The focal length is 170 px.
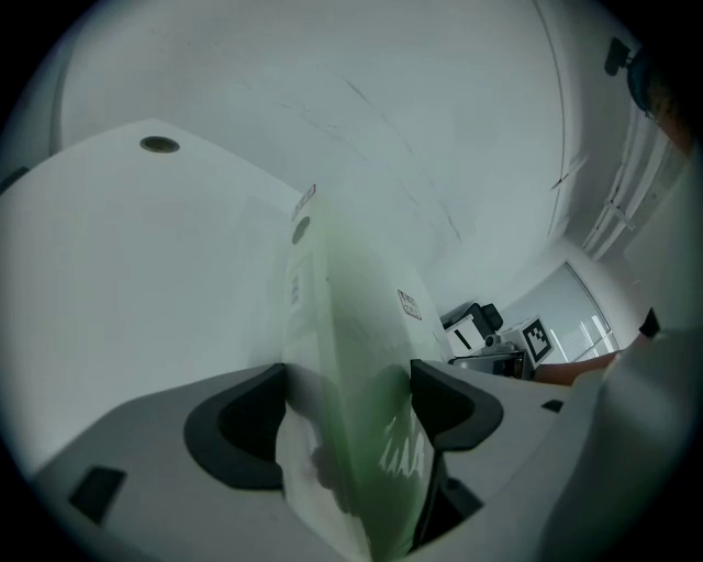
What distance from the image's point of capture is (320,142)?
432mm

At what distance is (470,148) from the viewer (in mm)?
498

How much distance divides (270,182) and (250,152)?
252 millimetres

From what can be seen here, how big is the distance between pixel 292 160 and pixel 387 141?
0.327 metres

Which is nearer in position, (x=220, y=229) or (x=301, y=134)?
(x=220, y=229)

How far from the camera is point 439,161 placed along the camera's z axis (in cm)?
54.2

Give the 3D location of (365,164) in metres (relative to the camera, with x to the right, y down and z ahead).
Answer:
(0.049, -0.421, 0.518)

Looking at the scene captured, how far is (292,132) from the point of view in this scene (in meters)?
0.388

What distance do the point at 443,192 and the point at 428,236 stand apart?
0.853 feet

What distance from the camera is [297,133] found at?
1.292 ft

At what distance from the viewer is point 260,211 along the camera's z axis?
0.797 feet

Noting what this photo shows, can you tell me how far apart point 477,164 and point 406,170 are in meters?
0.375

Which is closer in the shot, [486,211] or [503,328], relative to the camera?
[486,211]

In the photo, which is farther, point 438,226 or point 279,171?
point 438,226

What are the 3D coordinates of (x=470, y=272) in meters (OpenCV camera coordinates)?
(1.082, -0.083, 1.320)

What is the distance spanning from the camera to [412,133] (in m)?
0.447

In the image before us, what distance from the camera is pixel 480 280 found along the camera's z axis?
1.500 metres
